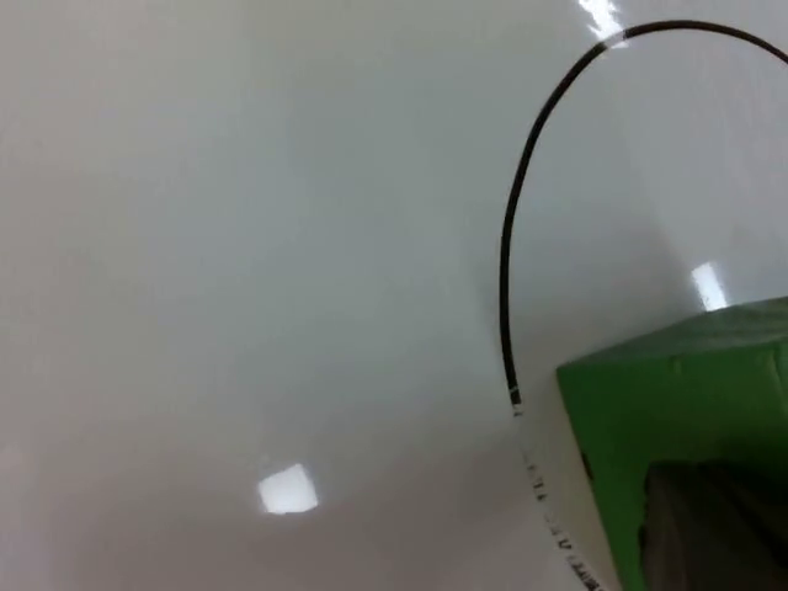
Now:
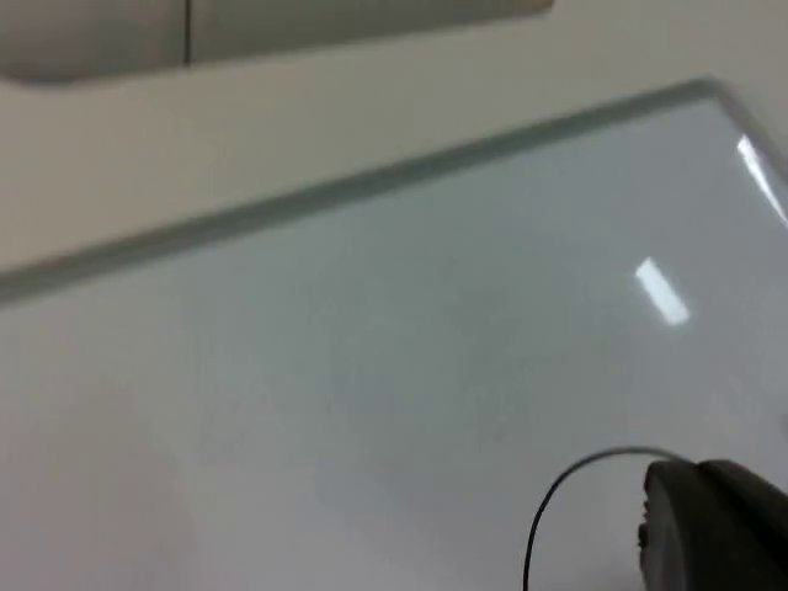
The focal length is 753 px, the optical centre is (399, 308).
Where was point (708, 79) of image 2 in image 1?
out of view
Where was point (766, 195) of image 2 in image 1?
out of view
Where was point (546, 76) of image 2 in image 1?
out of view
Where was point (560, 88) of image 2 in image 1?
out of view
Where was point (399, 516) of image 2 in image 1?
[268, 90]
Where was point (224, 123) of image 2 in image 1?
out of view
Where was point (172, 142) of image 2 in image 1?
out of view
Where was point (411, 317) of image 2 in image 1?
out of view
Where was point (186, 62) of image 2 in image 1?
out of view
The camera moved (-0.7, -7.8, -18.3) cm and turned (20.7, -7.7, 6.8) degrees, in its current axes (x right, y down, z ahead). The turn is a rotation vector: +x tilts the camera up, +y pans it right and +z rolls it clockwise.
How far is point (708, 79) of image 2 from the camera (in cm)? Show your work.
Same point in image 1: out of view, so can't triangulate
Depth ~ 58.0 cm
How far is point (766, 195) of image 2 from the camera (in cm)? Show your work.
Same point in image 1: out of view, so can't triangulate
Depth ~ 52.0 cm
